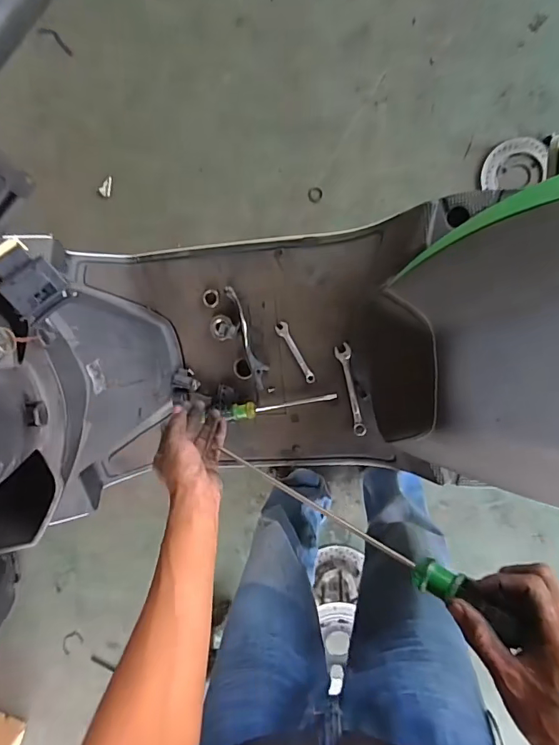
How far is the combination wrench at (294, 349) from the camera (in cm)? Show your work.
Opposite edges: (278, 321), (311, 384)
Physical size across the view ≈ 12.7 cm
Size in pixels = √((311 - 278)² + (384 - 321)²) = 71 px
Focal length ≈ 460 px
Depth = focal length × physical size / size in pixels = 460 × 12.7 / 71 = 82.3 cm
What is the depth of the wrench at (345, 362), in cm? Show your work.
Opposite edges: (341, 344), (363, 436)
Physical size across the view ≈ 16.8 cm
Size in pixels = √((363 - 341)² + (436 - 344)²) = 95 px
Depth = focal length × physical size / size in pixels = 460 × 16.8 / 95 = 81.3 cm
